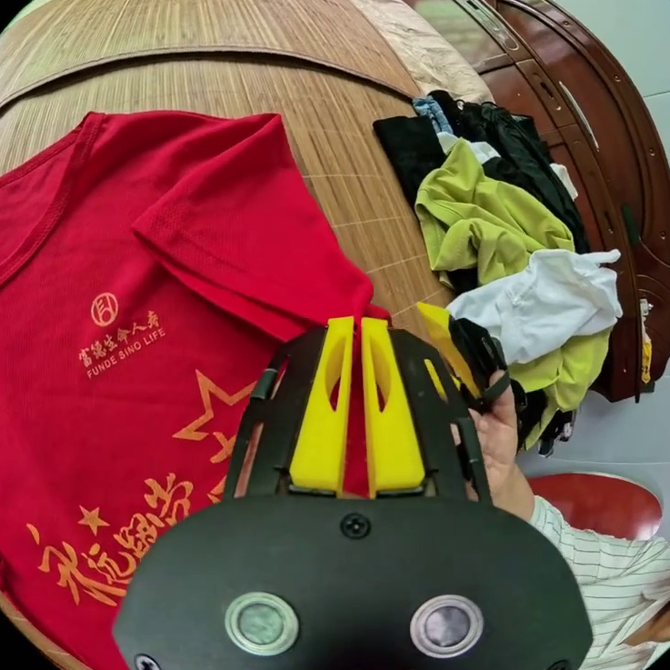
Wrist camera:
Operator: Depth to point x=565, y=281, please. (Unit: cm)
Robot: Around 32.5 centimetres.
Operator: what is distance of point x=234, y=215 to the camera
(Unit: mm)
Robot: Around 219 millimetres.
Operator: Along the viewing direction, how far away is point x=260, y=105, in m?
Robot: Around 0.248 metres.
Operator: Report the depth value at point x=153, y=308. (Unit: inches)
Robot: Around 7.4 inches.
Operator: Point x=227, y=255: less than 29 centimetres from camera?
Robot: Yes.
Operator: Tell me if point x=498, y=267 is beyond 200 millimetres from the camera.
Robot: Yes.
